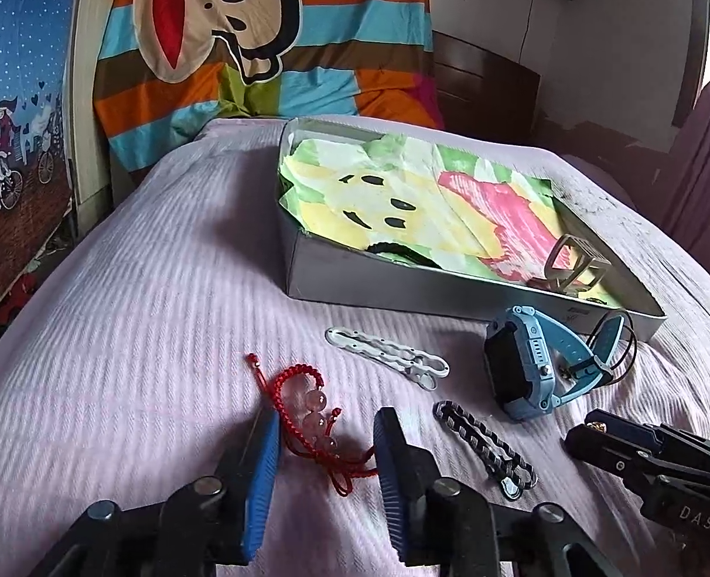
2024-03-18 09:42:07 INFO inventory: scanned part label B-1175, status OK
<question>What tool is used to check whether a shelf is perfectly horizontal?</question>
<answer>A spirit level.</answer>
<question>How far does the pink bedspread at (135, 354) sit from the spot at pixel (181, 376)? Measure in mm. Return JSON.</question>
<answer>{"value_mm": 20}</answer>
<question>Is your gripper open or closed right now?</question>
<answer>It is open.</answer>
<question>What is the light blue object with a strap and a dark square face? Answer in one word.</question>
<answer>Watch</answer>
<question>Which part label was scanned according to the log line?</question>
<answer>The scanned part label was B-1175.</answer>
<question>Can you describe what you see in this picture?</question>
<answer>Several small accessories lie on a pale ribbed bedspread in front of a shallow box with a painted lining, with my gripper's jaws in the foreground.</answer>
